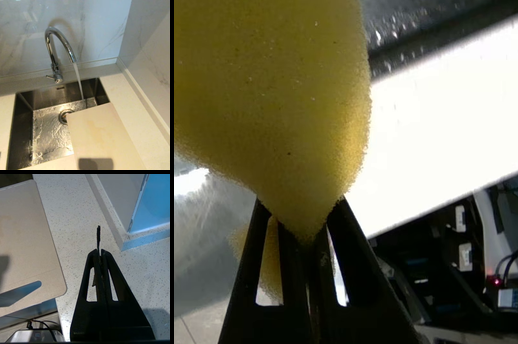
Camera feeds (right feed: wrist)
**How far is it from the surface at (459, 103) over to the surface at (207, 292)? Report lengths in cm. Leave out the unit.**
22.3

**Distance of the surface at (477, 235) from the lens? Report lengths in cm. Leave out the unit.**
109.5

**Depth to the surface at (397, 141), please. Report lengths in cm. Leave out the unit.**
31.1

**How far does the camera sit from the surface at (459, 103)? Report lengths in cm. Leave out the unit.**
31.7

